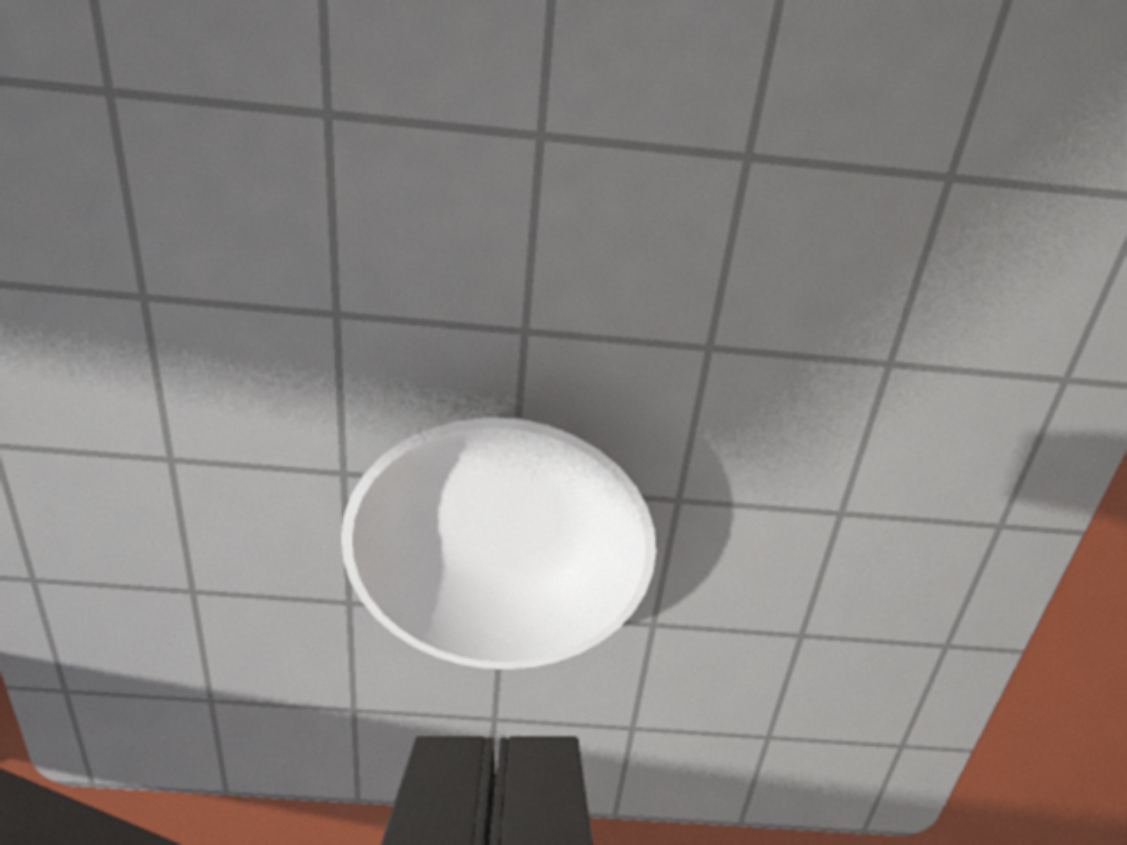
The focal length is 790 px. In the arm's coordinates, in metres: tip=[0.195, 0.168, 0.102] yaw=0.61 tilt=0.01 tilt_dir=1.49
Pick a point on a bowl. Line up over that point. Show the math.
Bowl: at (499, 543)
Spot straight below the gripper: (531, 379)
Error right in the image ≈ -0.012 m
Error up in the image ≈ -0.057 m
Image right, in the arm's axes = (cos(yaw), sin(yaw)) = (cos(0.61), sin(0.61)) = (0.820, 0.573)
Image up, in the arm's axes = (-sin(yaw), cos(yaw)) = (-0.573, 0.820)
Move = error right × image right + error up × image up = -0.012 × (0.820, 0.573) + (-0.057) × (-0.573, 0.820) = (0.023, -0.054) m
New position = tip + move = (0.195, 0.168) + (0.023, -0.054) = (0.218, 0.114) m
Length of the move = √(0.023² + (-0.054)²) = 0.059 m
Already lined up (within 0.02 m)? 0.059 ≥ 0.02, so no
